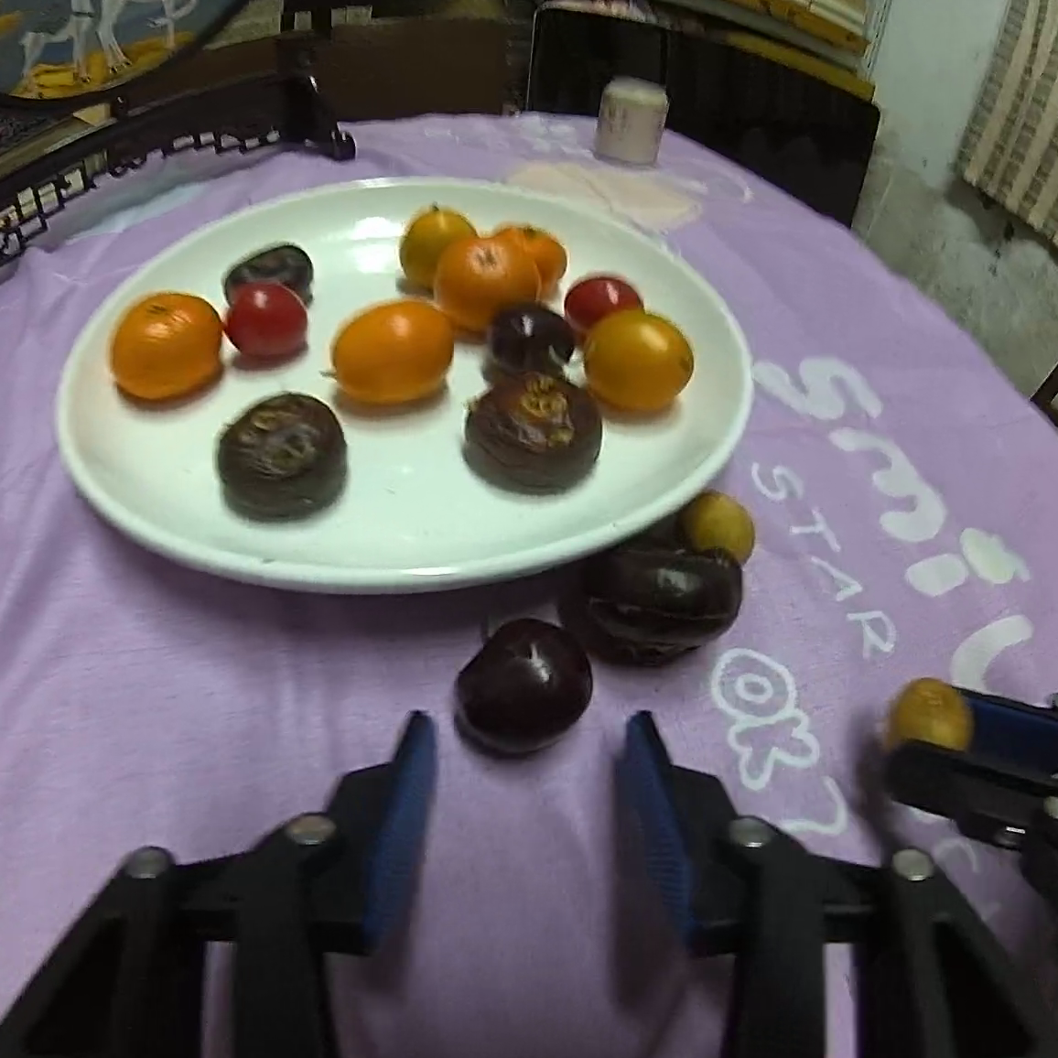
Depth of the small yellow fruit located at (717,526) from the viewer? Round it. Approximately 6 inches.
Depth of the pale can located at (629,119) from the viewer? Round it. Approximately 15 inches.
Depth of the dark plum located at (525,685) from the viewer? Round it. Approximately 5 inches.
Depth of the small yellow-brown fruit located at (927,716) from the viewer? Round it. Approximately 4 inches.
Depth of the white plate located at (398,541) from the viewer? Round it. Approximately 6 inches.
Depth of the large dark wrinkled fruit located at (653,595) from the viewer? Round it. Approximately 5 inches.
